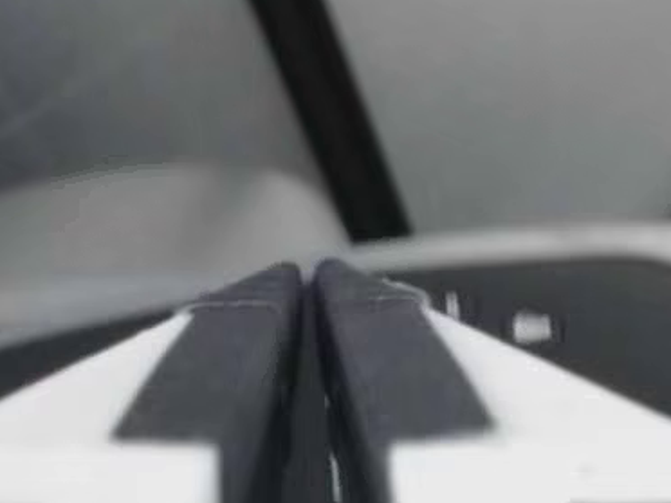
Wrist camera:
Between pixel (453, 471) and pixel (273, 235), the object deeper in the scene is pixel (273, 235).
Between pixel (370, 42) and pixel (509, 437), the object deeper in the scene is pixel (370, 42).
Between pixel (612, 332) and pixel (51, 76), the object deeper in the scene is pixel (51, 76).
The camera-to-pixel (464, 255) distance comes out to 22.5 centimetres.
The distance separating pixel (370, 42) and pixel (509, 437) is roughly 35.1 centimetres.
